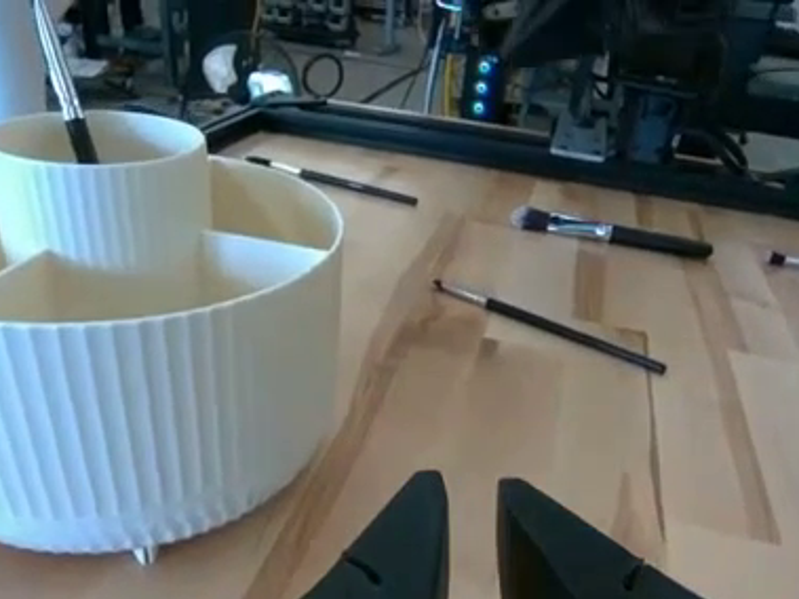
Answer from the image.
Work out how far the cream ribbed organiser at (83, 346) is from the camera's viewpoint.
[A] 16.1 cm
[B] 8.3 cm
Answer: [A] 16.1 cm
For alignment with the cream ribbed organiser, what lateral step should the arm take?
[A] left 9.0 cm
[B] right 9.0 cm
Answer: [A] left 9.0 cm
